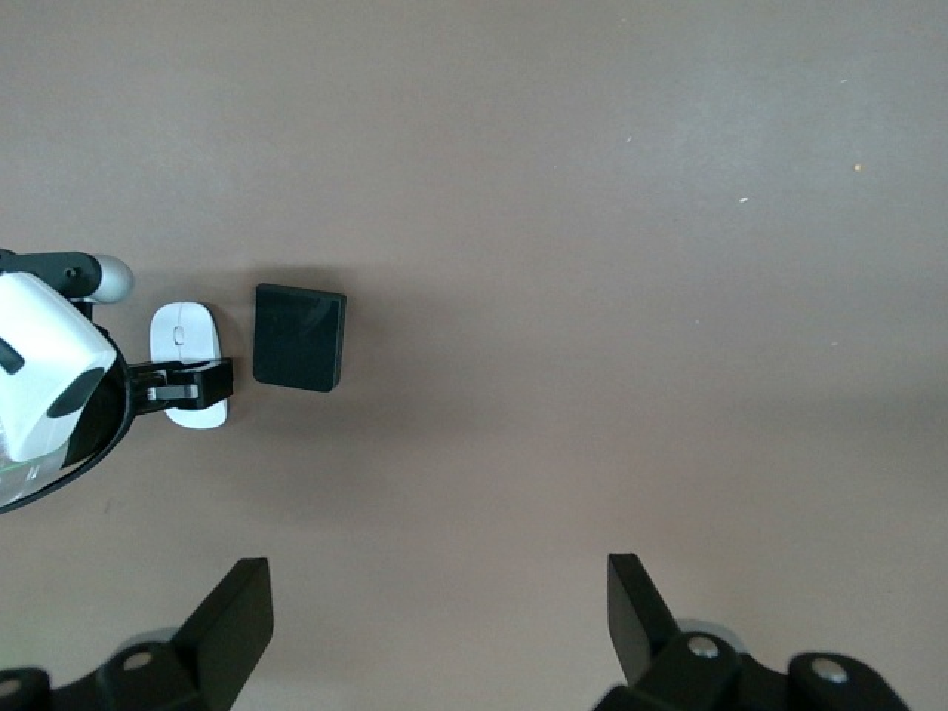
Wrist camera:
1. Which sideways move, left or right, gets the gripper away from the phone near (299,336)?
Right.
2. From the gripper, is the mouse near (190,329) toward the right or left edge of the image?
Left.
